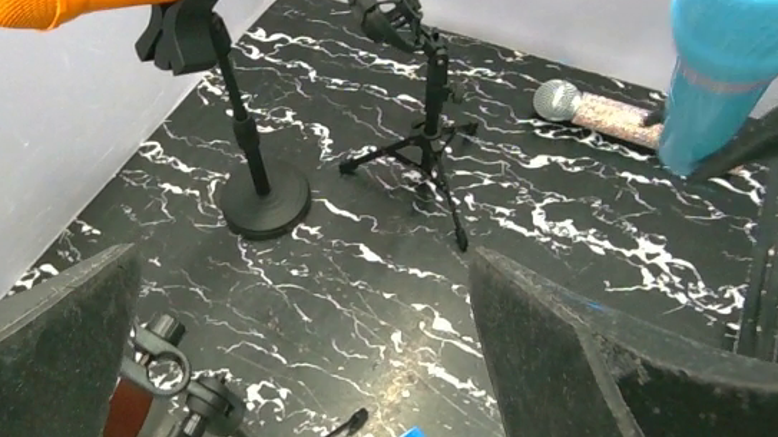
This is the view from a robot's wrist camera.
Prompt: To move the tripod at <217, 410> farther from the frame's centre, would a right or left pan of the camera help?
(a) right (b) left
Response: (a) right

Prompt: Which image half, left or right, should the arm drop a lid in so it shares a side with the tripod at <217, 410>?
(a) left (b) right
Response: (a) left

